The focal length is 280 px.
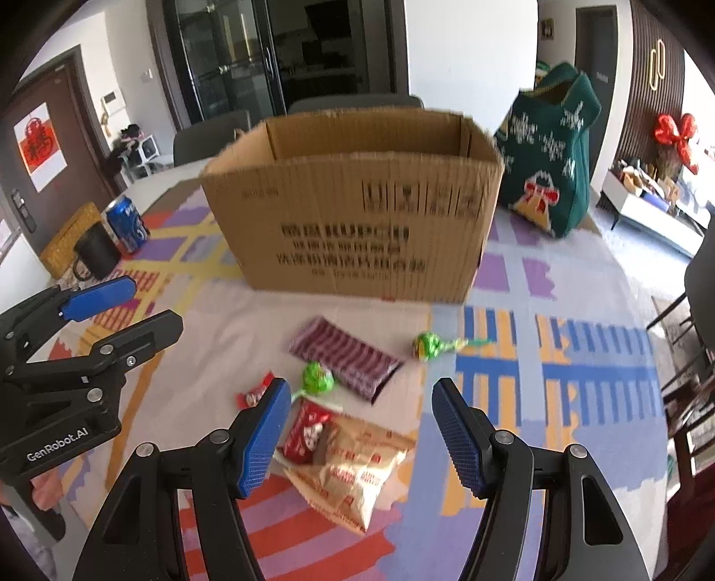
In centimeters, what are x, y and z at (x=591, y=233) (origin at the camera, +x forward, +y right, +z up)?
(31.7, 37.1, 12.1)

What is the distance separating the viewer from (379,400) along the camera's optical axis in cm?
21.1

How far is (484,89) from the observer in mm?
867

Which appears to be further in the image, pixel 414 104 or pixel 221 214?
pixel 414 104

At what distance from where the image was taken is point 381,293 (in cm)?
26.2

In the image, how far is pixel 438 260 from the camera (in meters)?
0.21

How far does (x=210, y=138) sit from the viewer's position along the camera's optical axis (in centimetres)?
70.8

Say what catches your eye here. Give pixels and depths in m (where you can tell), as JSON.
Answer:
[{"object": "black mug", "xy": [96, 254]}, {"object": "green knitted bag", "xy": [549, 178], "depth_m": 0.256}, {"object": "open cardboard box", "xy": [352, 223], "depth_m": 0.197}, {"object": "small red candy", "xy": [254, 393]}, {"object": "beige bag", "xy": [357, 469], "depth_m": 0.154}, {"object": "red wrapper", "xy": [306, 431], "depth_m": 0.182}]

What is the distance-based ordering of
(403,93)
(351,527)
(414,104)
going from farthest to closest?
1. (403,93)
2. (414,104)
3. (351,527)

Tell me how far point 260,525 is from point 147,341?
160 mm

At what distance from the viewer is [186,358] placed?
0.25 meters

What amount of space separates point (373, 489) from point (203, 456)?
0.12 metres

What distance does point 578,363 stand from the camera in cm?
20.5

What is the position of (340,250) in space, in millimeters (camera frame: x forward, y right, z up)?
(223, -17, 47)

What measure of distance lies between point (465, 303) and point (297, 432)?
19.5cm

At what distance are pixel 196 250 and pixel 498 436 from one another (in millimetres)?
432

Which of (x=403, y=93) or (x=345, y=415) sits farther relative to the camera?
(x=403, y=93)

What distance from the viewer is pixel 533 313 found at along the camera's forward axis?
24.6 cm
